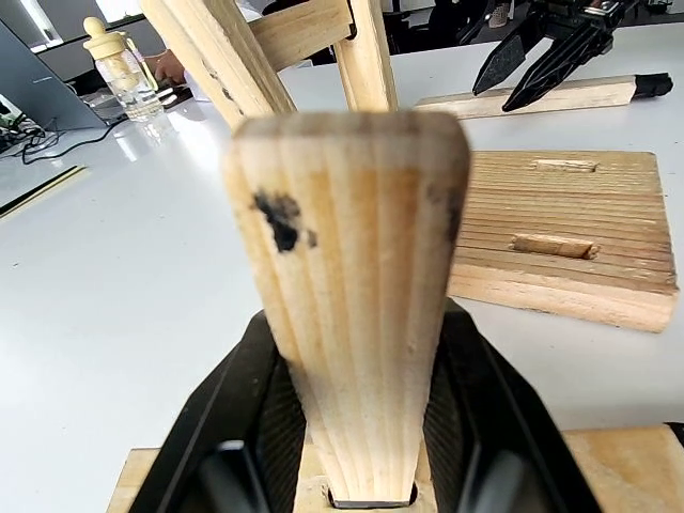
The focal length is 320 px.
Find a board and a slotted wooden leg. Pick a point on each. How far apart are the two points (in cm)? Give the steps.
Board: at (563, 235), depth ≈ 16.9 cm
Slotted wooden leg: at (364, 53), depth ≈ 23.6 cm
Gap in the image plane ≈ 17.3 cm
Depth gap = 23.6 - 16.9 = 6.7 cm
Straight-line distance = √(gap in the image plane² + depth gap²) = √(17.3² + 6.7²) = 18.6 cm
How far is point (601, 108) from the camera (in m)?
0.313
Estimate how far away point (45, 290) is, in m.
0.270
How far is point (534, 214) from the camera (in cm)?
18.4
